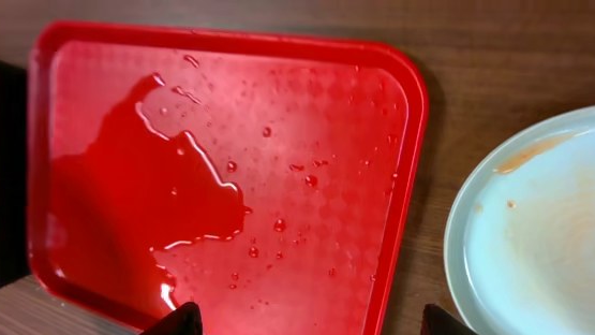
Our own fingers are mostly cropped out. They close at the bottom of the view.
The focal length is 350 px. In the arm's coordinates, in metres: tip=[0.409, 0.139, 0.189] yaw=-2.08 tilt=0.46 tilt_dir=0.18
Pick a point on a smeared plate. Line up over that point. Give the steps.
Smeared plate: pixel (551, 231)
Going straight down, the gripper lands at: (383, 218)
Offset right in the image ~ 0.115 m
Offset up in the image ~ -0.002 m
Image right, in the arm's axes = (cos(yaw), sin(yaw)) = (cos(-2.08), sin(-2.08)) = (-0.487, -0.873)
Image up, in the arm's axes = (-sin(yaw), cos(yaw)) = (0.873, -0.487)
Move = offset right * image right + offset up * image up = 0.115 * (-0.487, -0.873) + (-0.002) * (0.873, -0.487) = (-0.058, -0.099) m
New position = tip + move = (0.409, 0.139) + (-0.058, -0.099) = (0.351, 0.040) m
Length of the move = sqrt((-0.058)**2 + (-0.099)**2) = 0.115 m
Lined up before moving (within 0.02 m)? 0.115 >= 0.02, so no
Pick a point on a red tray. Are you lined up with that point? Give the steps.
Red tray: pixel (224, 143)
Going straight down, the gripper lands at: (383, 218)
Offset right in the image ~ -0.142 m
Offset up in the image ~ 0.060 m
Image right, in the arm's axes = (cos(yaw), sin(yaw)) = (cos(-2.08), sin(-2.08)) = (-0.487, -0.873)
Image up, in the arm's axes = (-sin(yaw), cos(yaw)) = (0.873, -0.487)
Move = offset right * image right + offset up * image up = -0.142 * (-0.487, -0.873) + 0.060 * (0.873, -0.487) = (0.122, 0.095) m
New position = tip + move = (0.409, 0.139) + (0.122, 0.095) = (0.531, 0.234) m
Length of the move = sqrt(0.122**2 + 0.095**2) = 0.155 m
Lined up (within 0.02 m)? 0.155 >= 0.02, so no
